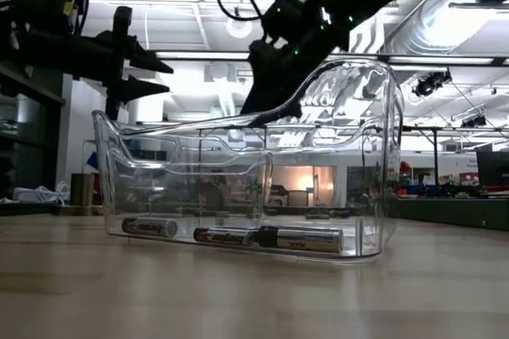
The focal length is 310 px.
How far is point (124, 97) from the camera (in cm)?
51.8
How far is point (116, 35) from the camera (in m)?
0.437
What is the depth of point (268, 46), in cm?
44.3
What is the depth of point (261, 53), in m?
0.443
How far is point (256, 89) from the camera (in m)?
0.502
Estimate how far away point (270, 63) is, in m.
0.433
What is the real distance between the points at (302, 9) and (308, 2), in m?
0.034
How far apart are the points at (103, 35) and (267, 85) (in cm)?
28.3
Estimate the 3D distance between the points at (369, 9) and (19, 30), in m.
0.551
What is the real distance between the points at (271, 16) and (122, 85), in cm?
28.2
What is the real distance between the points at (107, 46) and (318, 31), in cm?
33.5
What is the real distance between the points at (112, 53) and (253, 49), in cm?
21.8
